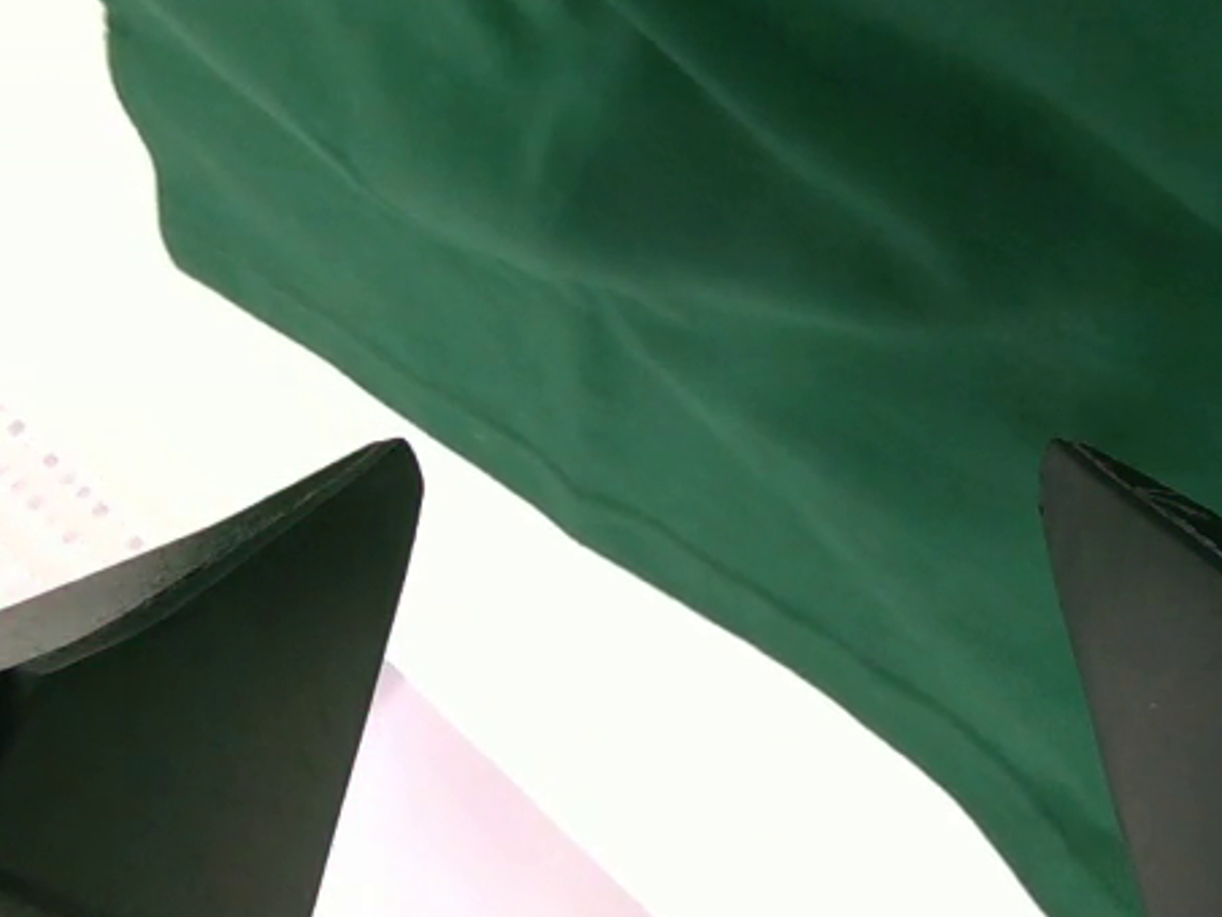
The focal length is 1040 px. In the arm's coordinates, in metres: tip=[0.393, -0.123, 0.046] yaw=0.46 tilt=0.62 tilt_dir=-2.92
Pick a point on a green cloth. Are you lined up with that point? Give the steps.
Green cloth: pixel (779, 98)
Going straight down, the gripper lands at: (827, 339)
Error right in the picture ≈ -0.011 m
Error up in the picture ≈ 0.040 m
Picture right, in the arm's axes = (cos(yaw), sin(yaw)) = (cos(0.46), sin(0.46)) = (0.896, 0.444)
Picture up, in the arm's axes = (-sin(yaw), cos(yaw)) = (-0.444, 0.896)
Move = error right × picture right + error up × picture up = -0.011 × (0.896, 0.444) + 0.040 × (-0.444, 0.896) = (-0.028, 0.031) m
Goal = tip + move = (0.393, -0.123) + (-0.028, 0.031) = (0.365, -0.092) m
Length of the move = √((-0.028)² + 0.031²) = 0.042 m
Lined up (within 0.02 m)? 0.042 ≥ 0.02, so no
